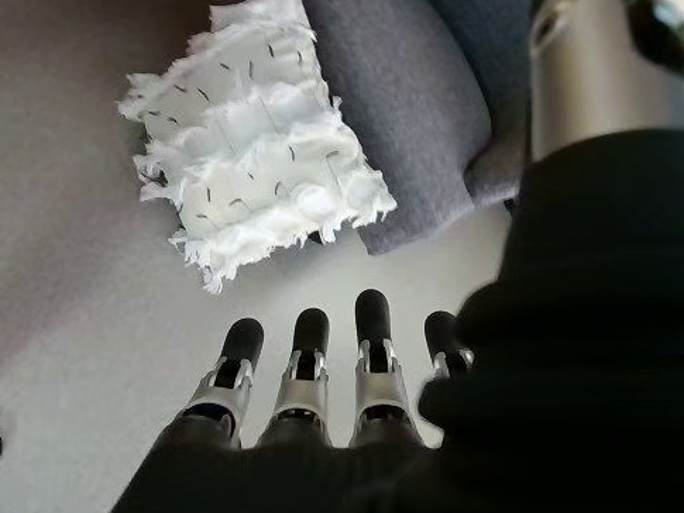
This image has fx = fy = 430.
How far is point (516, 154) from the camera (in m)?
0.808
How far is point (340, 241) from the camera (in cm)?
106.7
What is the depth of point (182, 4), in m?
0.992
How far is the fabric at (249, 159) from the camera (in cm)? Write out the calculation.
Real span ≈ 37.0 cm
Edges: (195, 37), (288, 245)
Span in the image = √((288 − 195)² + (245 − 37)²) = 228 px
Depth = focal length × real span / span in the image = 430 × 37.0 / 228 = 69.8 cm
